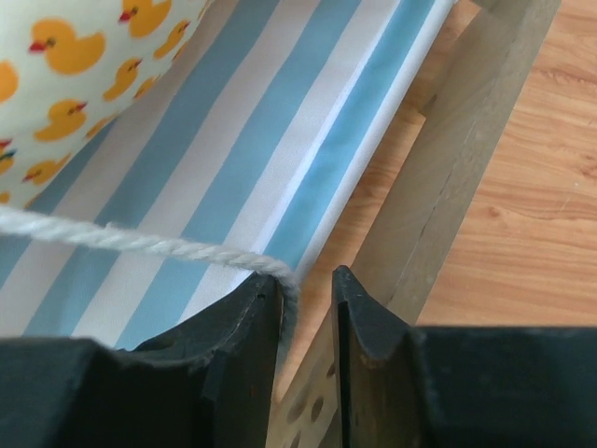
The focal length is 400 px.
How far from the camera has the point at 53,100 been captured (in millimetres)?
110

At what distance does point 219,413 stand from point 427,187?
13.4cm

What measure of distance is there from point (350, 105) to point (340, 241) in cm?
11.5

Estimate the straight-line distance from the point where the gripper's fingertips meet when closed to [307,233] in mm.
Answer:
39

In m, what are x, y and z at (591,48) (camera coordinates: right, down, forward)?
(0.268, -0.161, 0.345)

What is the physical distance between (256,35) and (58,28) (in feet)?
0.440

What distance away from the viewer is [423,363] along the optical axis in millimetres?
32

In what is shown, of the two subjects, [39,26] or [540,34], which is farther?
[540,34]

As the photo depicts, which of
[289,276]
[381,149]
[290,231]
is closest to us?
[289,276]

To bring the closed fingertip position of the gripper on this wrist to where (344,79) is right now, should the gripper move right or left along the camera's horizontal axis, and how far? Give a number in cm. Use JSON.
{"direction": "right", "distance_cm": 2.2}

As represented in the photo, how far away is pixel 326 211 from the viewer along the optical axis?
7.44 inches

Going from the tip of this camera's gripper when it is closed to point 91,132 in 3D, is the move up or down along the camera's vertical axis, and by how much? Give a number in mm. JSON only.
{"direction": "up", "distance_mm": 48}

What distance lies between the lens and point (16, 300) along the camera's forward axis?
186mm

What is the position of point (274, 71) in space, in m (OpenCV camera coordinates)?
(-0.012, -0.081, 0.211)

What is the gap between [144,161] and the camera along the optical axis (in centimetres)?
20.1

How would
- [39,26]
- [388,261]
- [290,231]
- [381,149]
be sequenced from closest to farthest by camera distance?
1. [39,26]
2. [388,261]
3. [290,231]
4. [381,149]

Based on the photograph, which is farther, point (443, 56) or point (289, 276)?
point (443, 56)

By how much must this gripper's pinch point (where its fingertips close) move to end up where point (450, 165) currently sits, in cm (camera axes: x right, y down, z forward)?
(5.7, -4.0, 0.5)

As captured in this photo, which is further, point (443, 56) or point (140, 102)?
point (443, 56)

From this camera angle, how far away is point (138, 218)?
19.4cm

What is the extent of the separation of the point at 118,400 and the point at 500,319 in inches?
12.25

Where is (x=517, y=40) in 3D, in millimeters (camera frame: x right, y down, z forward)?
(93, -78, 163)

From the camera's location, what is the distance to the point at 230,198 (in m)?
0.197

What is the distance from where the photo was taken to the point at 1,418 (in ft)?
0.105

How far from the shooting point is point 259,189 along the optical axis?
0.197 metres

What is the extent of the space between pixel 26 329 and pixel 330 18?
0.703ft

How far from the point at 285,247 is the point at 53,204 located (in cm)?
11.3
